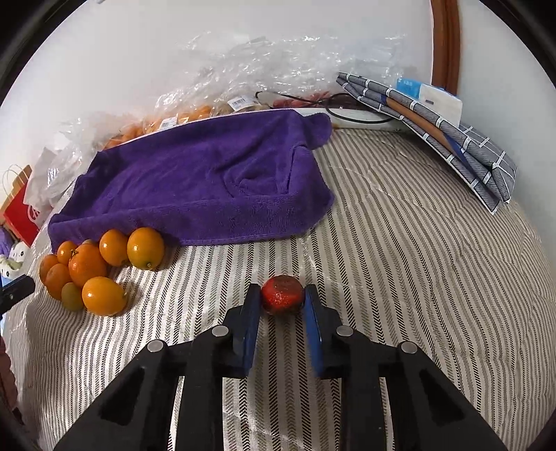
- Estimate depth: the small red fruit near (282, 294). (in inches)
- 4.3 in
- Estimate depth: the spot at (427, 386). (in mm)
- 45 mm
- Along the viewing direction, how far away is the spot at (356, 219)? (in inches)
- 6.6 in
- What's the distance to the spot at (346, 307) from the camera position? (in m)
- 0.121 m
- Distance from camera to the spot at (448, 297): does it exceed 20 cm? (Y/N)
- N
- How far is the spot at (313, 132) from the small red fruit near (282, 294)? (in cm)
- 22.4 cm
